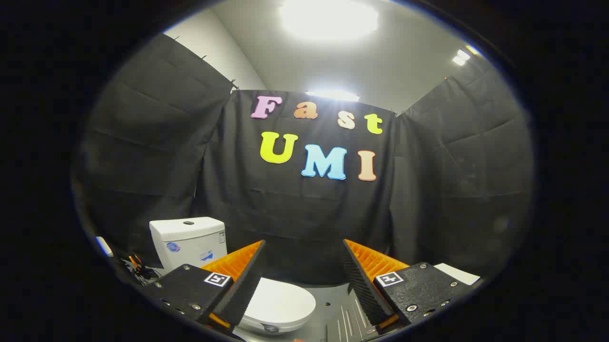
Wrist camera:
estimated depth of pixel [266, 180] - 129cm
pixel [263, 142] vs pixel [253, 240] nearer camera - pixel [253, 240]
pixel [396, 139] to pixel [263, 142] straight line - 131cm
Euclidean pixel [325, 169]–pixel [253, 240] - 96cm
pixel [247, 184] distance from lens - 127cm
